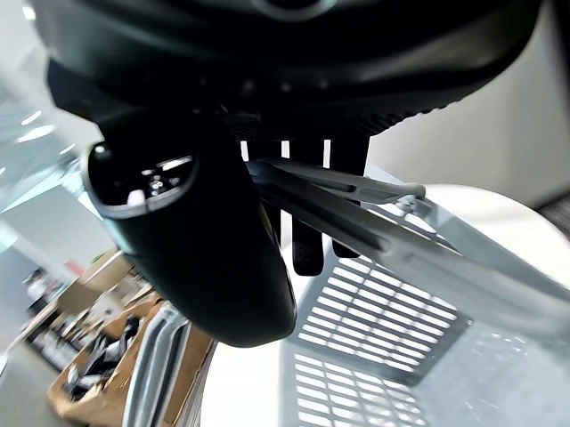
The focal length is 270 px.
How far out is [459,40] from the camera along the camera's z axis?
0.05 m

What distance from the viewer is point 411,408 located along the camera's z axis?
31.1cm

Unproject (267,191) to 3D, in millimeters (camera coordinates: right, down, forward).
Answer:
(-6, -10, 91)

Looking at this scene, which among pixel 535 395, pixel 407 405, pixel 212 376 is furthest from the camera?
pixel 212 376

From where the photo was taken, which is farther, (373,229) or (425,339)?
(425,339)

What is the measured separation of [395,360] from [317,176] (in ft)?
1.00

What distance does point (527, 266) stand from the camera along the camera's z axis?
10.6 cm

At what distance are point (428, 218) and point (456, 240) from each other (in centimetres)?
2.4

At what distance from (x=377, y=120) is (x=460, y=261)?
0.06 meters

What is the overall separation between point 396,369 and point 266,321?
12.51 inches

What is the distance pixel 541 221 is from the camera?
404 mm

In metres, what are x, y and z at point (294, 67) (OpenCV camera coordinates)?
(0.002, -0.029, 0.051)

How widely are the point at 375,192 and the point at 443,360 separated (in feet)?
1.07

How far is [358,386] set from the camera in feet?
0.97

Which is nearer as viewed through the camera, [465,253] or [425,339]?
[465,253]

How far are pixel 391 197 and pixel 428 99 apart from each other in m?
0.08

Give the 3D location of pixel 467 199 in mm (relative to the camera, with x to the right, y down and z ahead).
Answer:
(366, -43, 542)

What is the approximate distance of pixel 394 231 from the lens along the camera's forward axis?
0.09m

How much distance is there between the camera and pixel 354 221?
9.0 cm

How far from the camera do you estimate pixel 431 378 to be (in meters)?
0.34

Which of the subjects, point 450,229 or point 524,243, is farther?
point 524,243

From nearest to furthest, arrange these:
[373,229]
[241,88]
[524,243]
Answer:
[241,88]
[373,229]
[524,243]

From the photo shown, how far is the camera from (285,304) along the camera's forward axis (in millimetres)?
82
